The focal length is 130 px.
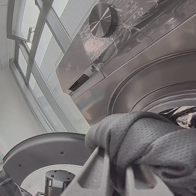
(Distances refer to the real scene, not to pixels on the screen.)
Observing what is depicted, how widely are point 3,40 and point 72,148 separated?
3444 millimetres

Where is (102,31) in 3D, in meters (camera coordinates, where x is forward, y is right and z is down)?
(0.184, 0.006, -0.106)

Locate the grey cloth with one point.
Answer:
[182,150]

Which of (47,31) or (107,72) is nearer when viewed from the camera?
(107,72)

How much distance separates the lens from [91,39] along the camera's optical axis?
0.228 metres

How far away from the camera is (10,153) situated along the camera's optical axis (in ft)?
1.014

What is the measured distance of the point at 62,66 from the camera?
0.364m

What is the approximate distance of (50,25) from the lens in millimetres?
1337

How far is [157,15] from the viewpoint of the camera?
127 millimetres

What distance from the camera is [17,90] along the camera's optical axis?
3.481m

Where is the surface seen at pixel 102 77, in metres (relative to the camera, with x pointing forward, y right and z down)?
(0.262, 0.010, -0.042)

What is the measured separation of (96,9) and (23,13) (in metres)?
2.757

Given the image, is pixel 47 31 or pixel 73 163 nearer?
pixel 73 163

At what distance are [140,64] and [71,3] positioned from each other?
4.745 feet

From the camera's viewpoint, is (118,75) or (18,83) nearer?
(118,75)

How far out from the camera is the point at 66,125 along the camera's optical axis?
270.2 centimetres

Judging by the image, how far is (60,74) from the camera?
38.9 cm

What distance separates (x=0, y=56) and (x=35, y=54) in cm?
153.2
